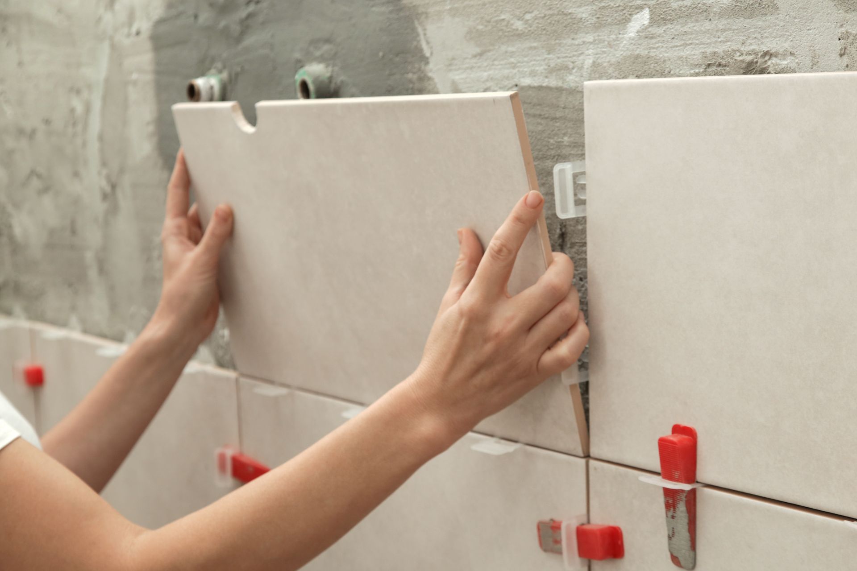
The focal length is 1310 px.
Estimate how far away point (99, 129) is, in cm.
136.3
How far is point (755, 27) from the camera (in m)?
0.824
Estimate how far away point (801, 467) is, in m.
0.816
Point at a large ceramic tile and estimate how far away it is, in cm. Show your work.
Pixel: (375, 237)
Edge pixels: (176, 107), (584, 422)
Span in the image = √((584 − 176)² + (422 − 107)²) = 515 px
Real span ≈ 39.2 cm
Depth = focal length × real span ÷ span in the image = 1310 × 39.2 ÷ 515 = 99.7 cm
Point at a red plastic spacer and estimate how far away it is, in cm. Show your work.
Pixel: (679, 454)
Edge pixels: (678, 481), (679, 424)
Span in the image = √((679 − 678)² + (481 − 424)²) = 57 px
Real span ≈ 3.7 cm
Depth = focal length × real span ÷ span in the image = 1310 × 3.7 ÷ 57 = 85.0 cm
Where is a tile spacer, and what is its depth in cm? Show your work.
Pixel: (570, 189)
Edge pixels: (570, 163), (570, 217)
Span in the image = 217 − 163 = 54 px
Real span ≈ 3.7 cm
Depth = focal length × real span ÷ span in the image = 1310 × 3.7 ÷ 54 = 89.8 cm
